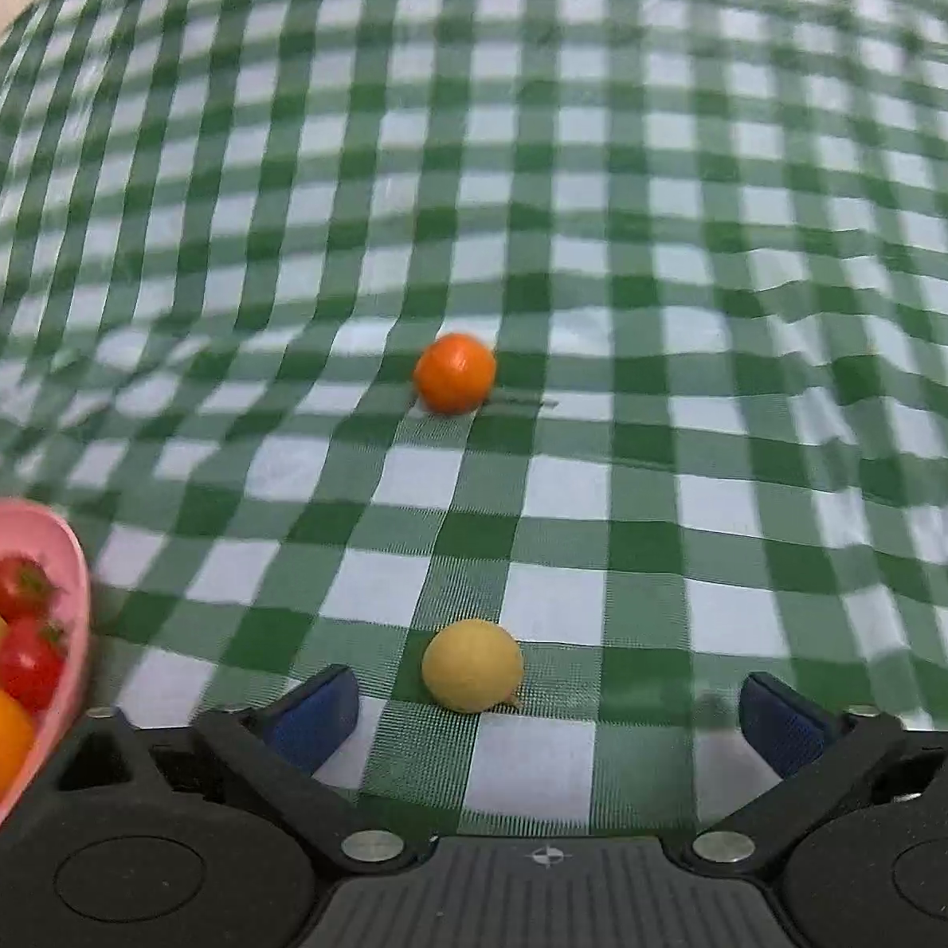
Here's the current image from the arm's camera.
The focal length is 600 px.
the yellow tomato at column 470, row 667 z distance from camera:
15.6 cm
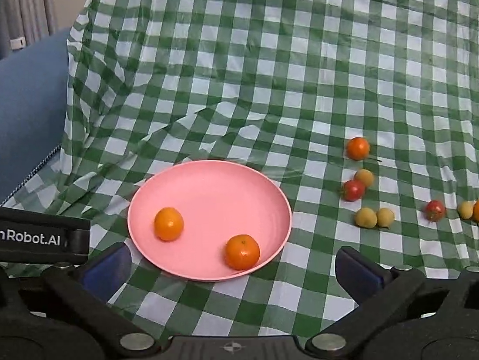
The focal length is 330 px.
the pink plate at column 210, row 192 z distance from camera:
43.8 cm
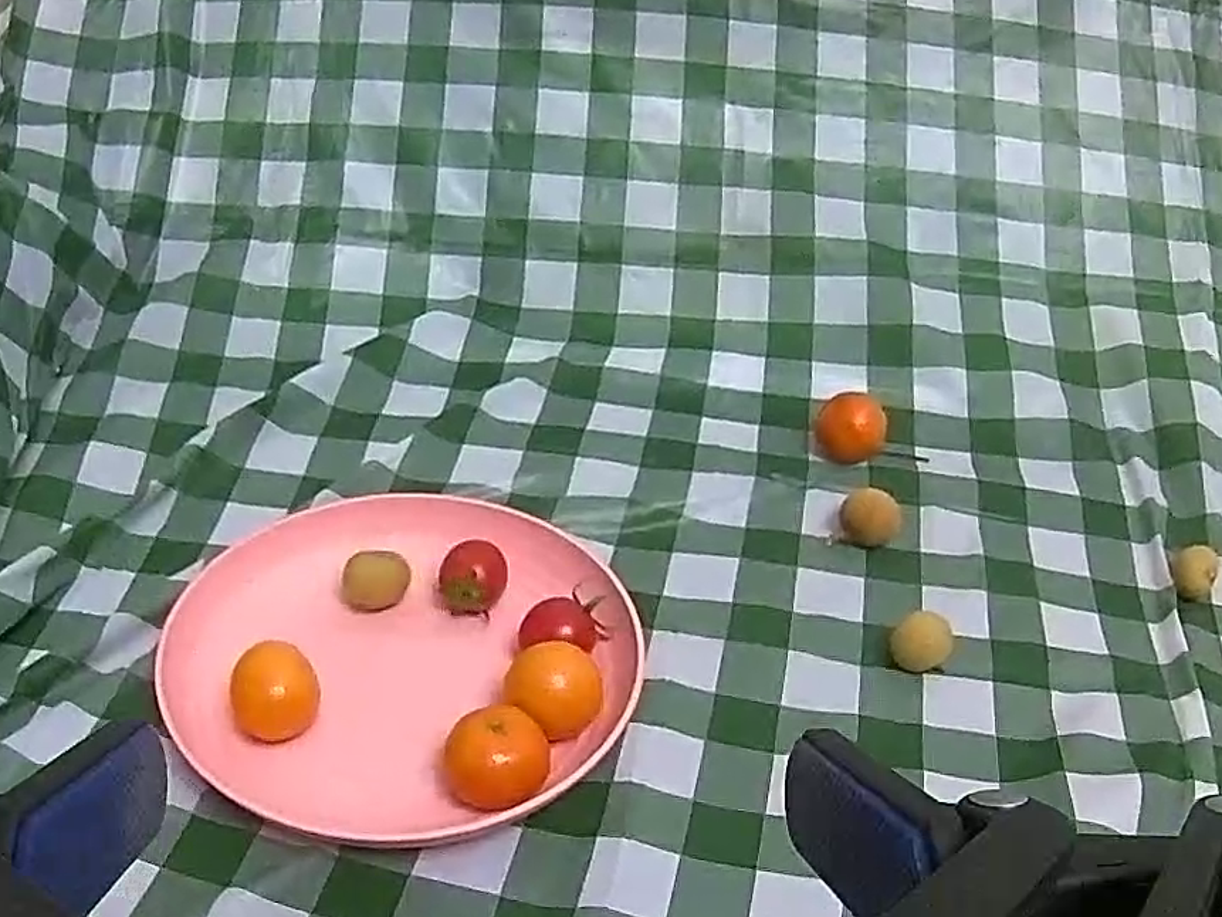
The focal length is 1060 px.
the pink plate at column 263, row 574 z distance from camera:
47.4 cm
